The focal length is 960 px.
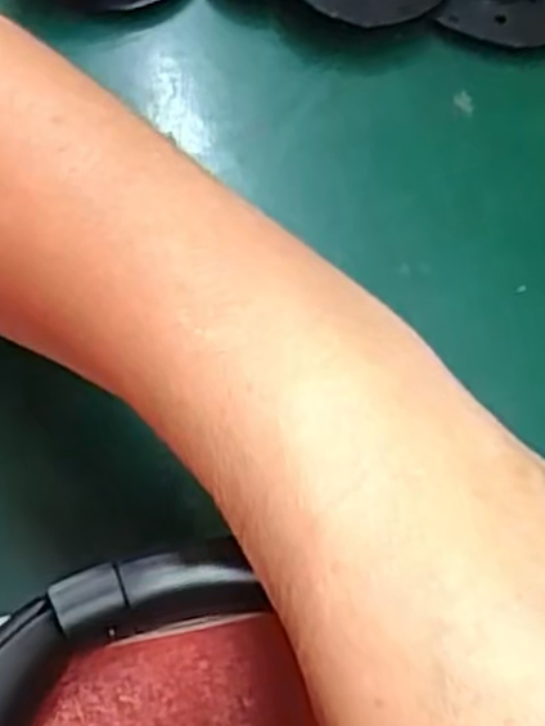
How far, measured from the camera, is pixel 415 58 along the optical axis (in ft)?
1.053

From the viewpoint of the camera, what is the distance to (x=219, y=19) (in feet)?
1.069

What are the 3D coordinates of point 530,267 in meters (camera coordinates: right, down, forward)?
(0.074, -0.029, 0.291)

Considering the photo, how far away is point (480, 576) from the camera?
0.452ft

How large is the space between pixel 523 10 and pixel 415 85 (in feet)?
0.163

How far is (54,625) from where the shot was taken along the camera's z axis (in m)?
0.199

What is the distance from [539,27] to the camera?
33.1 cm

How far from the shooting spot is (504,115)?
316mm

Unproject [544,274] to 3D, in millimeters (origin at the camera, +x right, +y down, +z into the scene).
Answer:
(78, -27, 291)

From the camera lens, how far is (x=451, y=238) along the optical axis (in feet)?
0.965

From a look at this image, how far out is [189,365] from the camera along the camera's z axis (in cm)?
15.0

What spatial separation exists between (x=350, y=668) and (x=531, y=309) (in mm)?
170

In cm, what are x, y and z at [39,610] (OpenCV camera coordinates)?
(-4.9, 5.1, 19.7)

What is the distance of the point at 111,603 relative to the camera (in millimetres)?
205
